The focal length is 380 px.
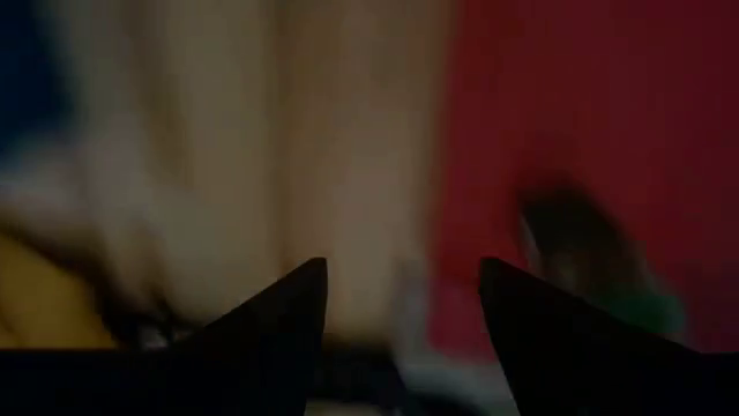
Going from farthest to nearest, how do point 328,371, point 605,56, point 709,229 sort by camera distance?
point 328,371, point 709,229, point 605,56

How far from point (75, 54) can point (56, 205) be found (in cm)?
12.1

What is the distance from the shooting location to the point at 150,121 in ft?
0.814

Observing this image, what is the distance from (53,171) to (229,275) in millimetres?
146

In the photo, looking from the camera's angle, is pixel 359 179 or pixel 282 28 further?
pixel 359 179

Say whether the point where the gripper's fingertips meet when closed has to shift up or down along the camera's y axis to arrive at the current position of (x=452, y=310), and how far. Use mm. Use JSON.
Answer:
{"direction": "down", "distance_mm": 60}

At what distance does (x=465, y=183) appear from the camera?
252mm

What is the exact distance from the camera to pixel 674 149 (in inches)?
9.09

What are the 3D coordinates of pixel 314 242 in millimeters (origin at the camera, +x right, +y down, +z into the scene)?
(-44, 23, 284)

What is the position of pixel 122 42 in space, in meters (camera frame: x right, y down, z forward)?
(-0.152, -0.103, 0.225)

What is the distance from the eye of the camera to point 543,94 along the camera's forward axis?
0.729 feet

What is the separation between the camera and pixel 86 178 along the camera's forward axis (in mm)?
272

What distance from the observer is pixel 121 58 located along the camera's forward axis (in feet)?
0.754

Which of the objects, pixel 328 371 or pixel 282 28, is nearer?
pixel 282 28

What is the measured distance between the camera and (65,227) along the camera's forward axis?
29.0cm

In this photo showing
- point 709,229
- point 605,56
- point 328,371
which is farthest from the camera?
point 328,371

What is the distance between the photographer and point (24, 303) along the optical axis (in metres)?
0.263

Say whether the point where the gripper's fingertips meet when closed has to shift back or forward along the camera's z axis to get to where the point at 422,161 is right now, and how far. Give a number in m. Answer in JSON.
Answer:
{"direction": "forward", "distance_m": 0.138}

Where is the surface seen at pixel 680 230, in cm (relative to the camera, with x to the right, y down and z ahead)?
(21.1, 1.3, 25.4)

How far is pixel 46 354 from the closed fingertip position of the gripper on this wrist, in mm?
85

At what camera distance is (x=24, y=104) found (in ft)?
0.807

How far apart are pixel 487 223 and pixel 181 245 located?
235 mm

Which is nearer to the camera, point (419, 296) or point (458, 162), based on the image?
point (458, 162)

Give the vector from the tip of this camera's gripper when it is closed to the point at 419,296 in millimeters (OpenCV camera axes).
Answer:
(28, 49, 189)

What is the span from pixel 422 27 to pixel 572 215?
0.497 feet

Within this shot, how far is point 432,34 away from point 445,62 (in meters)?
0.018

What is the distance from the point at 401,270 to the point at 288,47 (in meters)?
0.174
